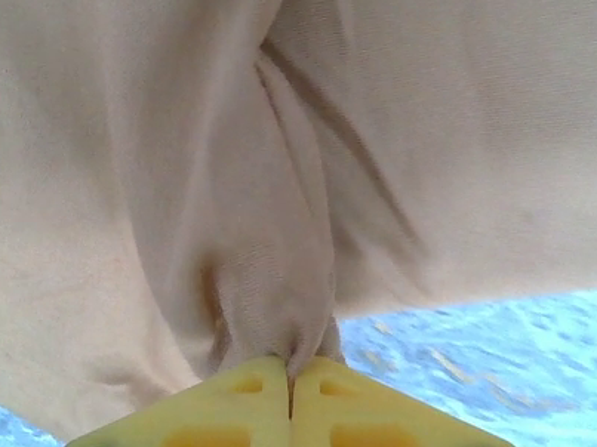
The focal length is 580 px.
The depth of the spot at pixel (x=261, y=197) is 98 mm.
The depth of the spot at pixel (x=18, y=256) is 125 mm.
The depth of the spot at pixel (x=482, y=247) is 115 mm.
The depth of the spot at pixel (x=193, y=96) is 97 mm.
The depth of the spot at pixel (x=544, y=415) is 133 mm.
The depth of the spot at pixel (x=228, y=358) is 108 mm.
